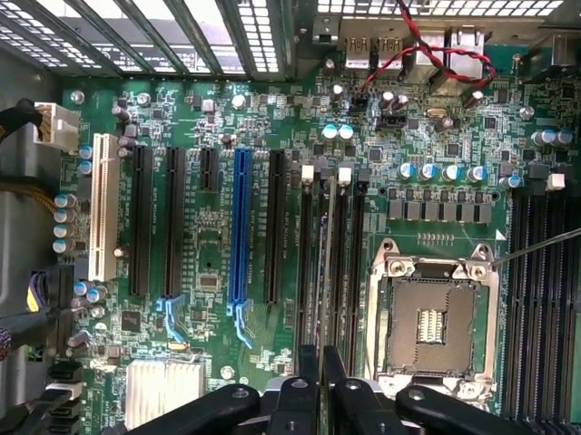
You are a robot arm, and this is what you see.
Work out how far the surface at (51,58) is from the camera's viewpoint. (in centimetres)
about 19.5 cm
If I drew a straight line from the surface at (193,205) to the surface at (223,152), how long would it be in centimetres?
about 3.7 cm
How far apart, point to point, are the surface at (51,58) and the surface at (114,136) in centimetres?
about 5.0 cm
